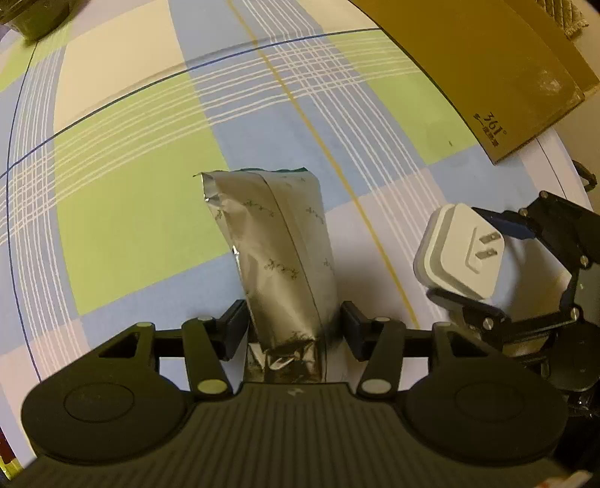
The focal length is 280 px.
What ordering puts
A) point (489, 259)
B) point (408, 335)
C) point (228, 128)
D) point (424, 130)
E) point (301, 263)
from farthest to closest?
point (424, 130) > point (228, 128) > point (489, 259) > point (301, 263) > point (408, 335)

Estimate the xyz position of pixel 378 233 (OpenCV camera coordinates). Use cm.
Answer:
(5.6, -0.4, 18.5)

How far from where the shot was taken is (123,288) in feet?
0.510

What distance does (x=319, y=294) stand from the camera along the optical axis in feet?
0.401

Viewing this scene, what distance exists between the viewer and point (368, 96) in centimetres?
21.5

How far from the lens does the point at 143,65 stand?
0.195 meters

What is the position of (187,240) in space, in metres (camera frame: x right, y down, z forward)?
(-0.068, 0.001, 0.168)

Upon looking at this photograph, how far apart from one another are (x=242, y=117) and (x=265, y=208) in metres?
0.111

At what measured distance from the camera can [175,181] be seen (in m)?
0.177

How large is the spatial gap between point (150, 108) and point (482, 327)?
0.287m

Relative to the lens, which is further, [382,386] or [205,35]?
[205,35]

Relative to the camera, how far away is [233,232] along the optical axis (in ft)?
0.373

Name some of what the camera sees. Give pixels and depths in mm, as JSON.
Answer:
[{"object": "cardboard box", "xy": [480, 75], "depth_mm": 178}, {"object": "silver pouch", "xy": [278, 255], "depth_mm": 116}, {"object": "table", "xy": [131, 210], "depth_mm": 169}]

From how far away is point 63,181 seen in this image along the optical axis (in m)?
0.165

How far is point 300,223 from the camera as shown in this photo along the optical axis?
0.424 feet

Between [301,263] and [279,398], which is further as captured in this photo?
[301,263]

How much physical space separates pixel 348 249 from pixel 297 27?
9.04 inches

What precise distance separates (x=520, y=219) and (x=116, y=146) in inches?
12.89
